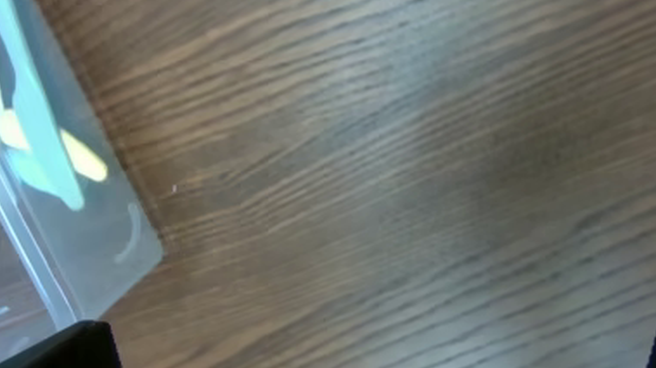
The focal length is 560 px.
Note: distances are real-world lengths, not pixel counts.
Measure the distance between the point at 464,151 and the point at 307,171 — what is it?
85 mm

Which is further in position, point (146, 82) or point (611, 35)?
point (146, 82)

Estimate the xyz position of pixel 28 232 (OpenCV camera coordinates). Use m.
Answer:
(-0.125, 0.020, 0.247)

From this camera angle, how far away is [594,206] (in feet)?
0.904

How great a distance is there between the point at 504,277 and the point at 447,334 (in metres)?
0.046

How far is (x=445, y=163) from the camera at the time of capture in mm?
288

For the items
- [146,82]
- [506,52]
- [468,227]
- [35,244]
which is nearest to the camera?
[35,244]

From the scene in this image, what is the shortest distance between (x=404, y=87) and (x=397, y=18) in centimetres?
3.5

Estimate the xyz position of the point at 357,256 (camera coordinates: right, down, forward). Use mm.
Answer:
(17, 40, 313)

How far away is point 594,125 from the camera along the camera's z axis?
0.871ft

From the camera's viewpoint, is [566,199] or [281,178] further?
[281,178]

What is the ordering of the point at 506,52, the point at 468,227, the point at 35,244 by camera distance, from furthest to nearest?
the point at 468,227 > the point at 506,52 > the point at 35,244

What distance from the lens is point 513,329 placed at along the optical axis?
11.90 inches

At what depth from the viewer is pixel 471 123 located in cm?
28.0

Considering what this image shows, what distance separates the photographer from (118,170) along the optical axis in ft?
1.075

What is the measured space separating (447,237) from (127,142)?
0.618ft

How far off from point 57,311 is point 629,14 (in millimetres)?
286

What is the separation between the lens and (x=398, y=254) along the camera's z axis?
0.307 metres

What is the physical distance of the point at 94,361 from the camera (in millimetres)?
95

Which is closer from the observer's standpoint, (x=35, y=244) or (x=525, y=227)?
(x=35, y=244)

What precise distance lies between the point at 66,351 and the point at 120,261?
25.6cm

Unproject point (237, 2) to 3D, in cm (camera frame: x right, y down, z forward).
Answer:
(-4.7, -9.5, 29.3)

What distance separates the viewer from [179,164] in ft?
1.068
